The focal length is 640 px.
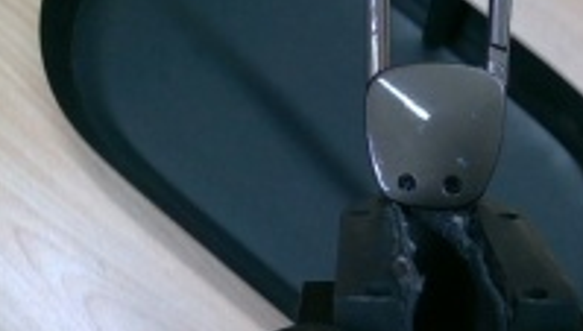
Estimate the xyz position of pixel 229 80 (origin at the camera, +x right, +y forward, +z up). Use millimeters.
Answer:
(-27, 311, 39)

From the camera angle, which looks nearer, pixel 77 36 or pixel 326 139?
pixel 326 139

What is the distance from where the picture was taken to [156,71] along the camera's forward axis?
0.316 m

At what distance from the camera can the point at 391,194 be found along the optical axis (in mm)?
108

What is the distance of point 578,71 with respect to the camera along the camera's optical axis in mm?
298

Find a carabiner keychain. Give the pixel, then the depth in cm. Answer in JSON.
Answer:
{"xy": [437, 98], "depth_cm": 10.4}

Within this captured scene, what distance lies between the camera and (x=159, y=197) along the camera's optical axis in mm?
299

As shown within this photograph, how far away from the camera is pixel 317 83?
306mm

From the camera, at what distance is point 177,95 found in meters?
0.312

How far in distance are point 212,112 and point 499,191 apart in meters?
0.139

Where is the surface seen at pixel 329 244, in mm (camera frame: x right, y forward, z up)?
(18, 290, -36)

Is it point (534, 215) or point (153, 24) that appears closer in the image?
point (534, 215)

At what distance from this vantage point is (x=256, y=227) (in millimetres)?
296

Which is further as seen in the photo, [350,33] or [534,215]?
[350,33]

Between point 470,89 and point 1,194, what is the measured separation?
0.267 meters

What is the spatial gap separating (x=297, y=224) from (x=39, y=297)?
121 mm

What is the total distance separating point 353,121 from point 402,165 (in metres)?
0.195

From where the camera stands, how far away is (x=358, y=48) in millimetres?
307
